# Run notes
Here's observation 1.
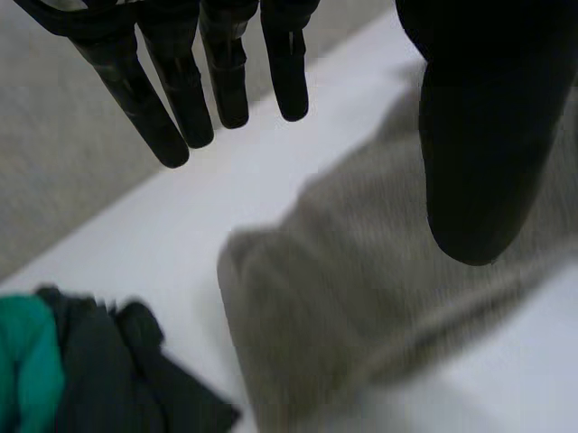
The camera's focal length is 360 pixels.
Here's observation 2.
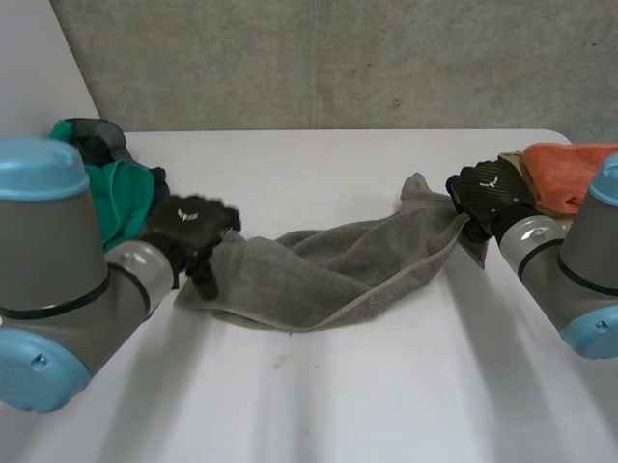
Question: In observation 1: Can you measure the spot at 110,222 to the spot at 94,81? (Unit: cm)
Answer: Roughly 23.3 cm.

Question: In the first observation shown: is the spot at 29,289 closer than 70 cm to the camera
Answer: Yes.

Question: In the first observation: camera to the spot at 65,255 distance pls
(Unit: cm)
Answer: Roughly 55.7 cm.

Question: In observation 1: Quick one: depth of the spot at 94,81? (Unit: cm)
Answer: Roughly 57.6 cm.

